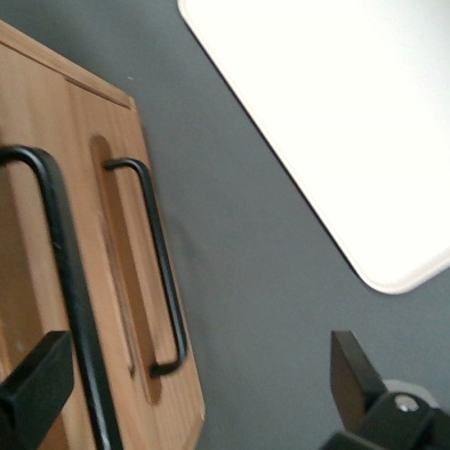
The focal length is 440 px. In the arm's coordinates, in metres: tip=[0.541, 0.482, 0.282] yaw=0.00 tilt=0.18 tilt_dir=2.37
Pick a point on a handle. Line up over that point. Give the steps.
Handle: at (136, 165)
Spot straight below the gripper: (255, 238)
Offset right in the image ≈ -0.085 m
Offset up in the image ≈ 0.073 m
Image right, in the arm's axes = (cos(yaw), sin(yaw)) = (cos(0.00), sin(0.00)) = (1.000, 0.000)
Image up, in the arm's axes = (-sin(yaw), cos(yaw)) = (0.000, 1.000)
Move = offset right × image right + offset up × image up = -0.085 × (1.000, 0.000) + 0.073 × (0.000, 1.000) = (-0.085, 0.073) m
Target = tip + move = (0.541, 0.482) + (-0.085, 0.073) = (0.456, 0.555) m
Length of the move = √((-0.085)² + 0.073²) = 0.112 m
Lined up already (within 0.02 m)? 0.112 ≥ 0.02, so no
